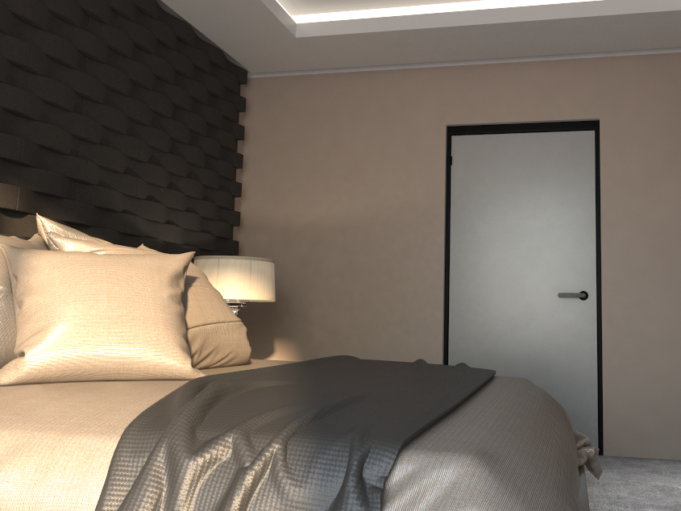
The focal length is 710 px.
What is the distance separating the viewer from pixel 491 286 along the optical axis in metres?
4.54

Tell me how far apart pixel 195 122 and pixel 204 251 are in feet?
2.62

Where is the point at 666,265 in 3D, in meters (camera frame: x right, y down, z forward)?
(1.99, 0.06, 4.15)

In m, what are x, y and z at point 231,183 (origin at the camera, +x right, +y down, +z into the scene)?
(-0.72, -0.49, 4.84)

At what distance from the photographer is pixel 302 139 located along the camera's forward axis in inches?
197

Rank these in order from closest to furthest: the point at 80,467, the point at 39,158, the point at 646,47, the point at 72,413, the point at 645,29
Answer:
the point at 80,467 < the point at 72,413 < the point at 39,158 < the point at 645,29 < the point at 646,47

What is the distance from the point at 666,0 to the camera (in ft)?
12.1

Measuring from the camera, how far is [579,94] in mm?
4410

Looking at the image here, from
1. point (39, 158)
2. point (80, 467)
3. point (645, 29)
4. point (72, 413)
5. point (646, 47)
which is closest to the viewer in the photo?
point (80, 467)

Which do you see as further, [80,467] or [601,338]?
[601,338]

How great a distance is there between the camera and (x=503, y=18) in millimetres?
3969

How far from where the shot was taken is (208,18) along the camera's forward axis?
4184 mm

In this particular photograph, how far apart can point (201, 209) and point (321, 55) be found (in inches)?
50.1

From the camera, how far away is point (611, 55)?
14.3ft

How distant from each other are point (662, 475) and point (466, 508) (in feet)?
9.75

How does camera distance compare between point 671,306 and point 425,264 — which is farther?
point 425,264

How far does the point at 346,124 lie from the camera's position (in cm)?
491

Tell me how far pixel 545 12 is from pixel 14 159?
9.19 ft

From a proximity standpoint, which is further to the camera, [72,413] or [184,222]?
[184,222]

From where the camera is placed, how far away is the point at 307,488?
4.09 feet

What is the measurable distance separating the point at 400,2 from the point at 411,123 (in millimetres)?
843

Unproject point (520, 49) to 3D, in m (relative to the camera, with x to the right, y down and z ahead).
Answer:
(1.13, -1.30, 4.35)

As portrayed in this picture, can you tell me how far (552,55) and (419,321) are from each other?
1.95 m
